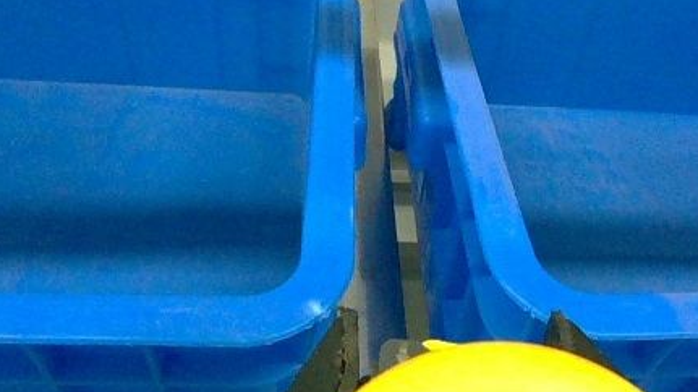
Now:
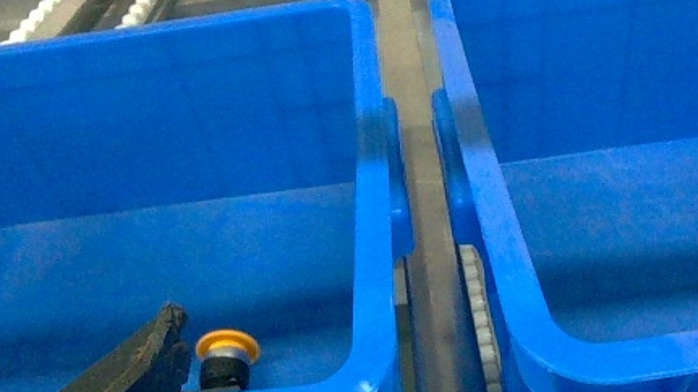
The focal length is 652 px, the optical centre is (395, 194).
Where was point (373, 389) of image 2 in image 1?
[324, 312]
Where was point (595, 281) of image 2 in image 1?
hidden
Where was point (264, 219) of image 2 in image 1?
[177, 117]
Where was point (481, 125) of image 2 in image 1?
[464, 40]
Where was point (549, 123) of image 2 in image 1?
[501, 69]
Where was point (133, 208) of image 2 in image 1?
[20, 78]
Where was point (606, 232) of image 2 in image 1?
[541, 190]
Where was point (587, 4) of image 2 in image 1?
out of view
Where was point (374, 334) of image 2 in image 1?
[329, 248]
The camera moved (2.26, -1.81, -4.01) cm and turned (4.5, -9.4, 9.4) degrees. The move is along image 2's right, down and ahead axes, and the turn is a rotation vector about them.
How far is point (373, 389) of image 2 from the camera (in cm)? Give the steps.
Same point in image 1: (324, 312)
Lens distortion: small
Corrected for the turn = (324, 312) rotated by (-4.5, 9.4, -9.4) degrees = (455, 367)
Parallax in x = 455 − 373 = 82 px
Pixels from centre = 455 − 395 = 60 px
Depth = (focal length × move right − pixels from centre × move ahead) / parallax = (652 × 2.26 − 60 × (-4.01)) / 82 = (1473.52 − (-240.6)) / 82 = 1714.12 / 82 = 20.9 cm
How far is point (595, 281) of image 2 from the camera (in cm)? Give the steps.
Same point in image 1: hidden, so can't triangulate
Depth ≈ 44.7 cm
